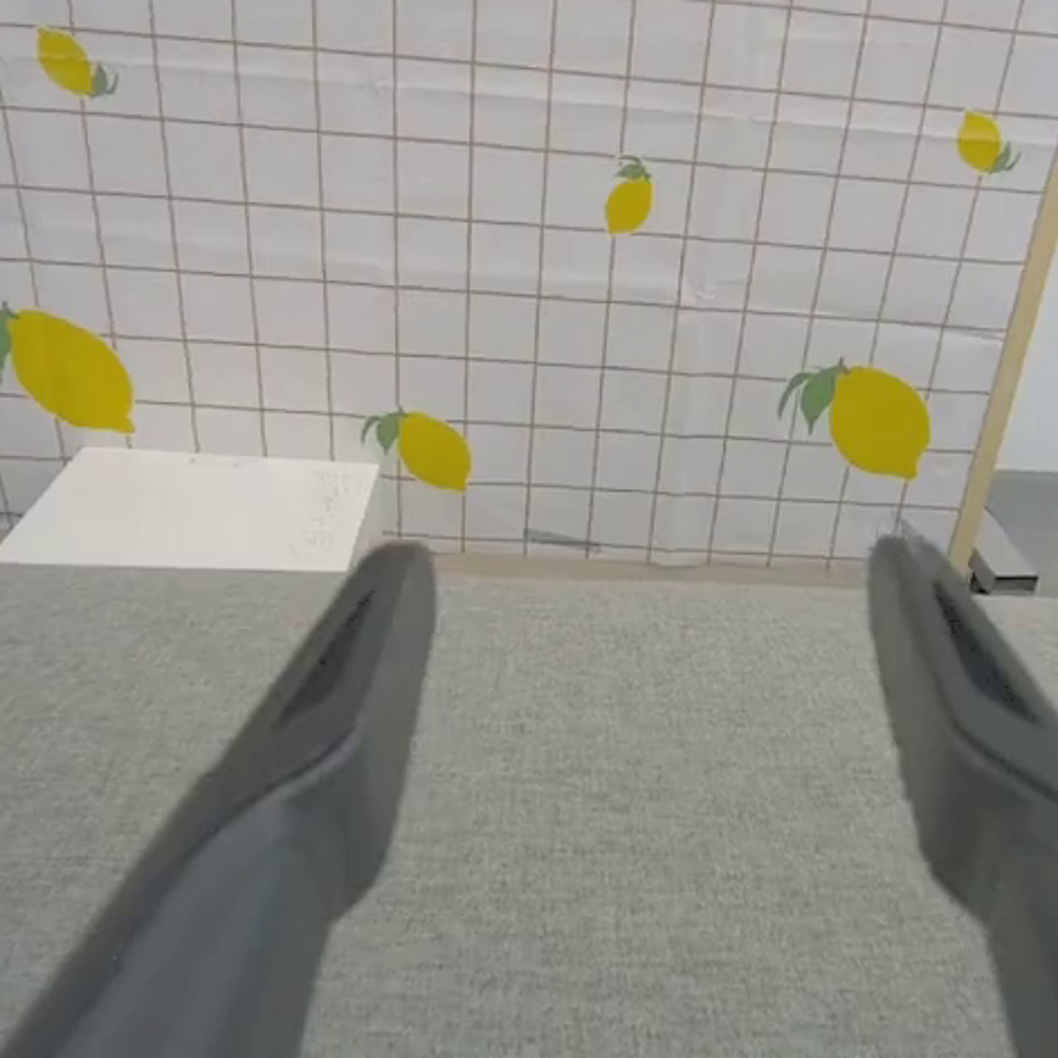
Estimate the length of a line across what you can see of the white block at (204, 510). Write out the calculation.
True size ≈ 22.6 cm
Opposite edges: (34, 505), (364, 515)
Size in the image = √((364 − 34)² + (515 − 505)²) = 330 px
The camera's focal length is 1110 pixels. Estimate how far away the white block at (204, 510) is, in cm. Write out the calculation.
Depth = focal length × true size ÷ size in the image = 1110 × 22.6 ÷ 330 = 76.0 cm
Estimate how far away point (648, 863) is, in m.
0.23
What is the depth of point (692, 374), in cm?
81.8
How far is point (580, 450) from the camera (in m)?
0.84
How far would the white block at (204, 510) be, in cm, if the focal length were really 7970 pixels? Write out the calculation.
Depth = focal length × true size ÷ size in the image = 7970 × 22.6 ÷ 330 = 545.8 cm
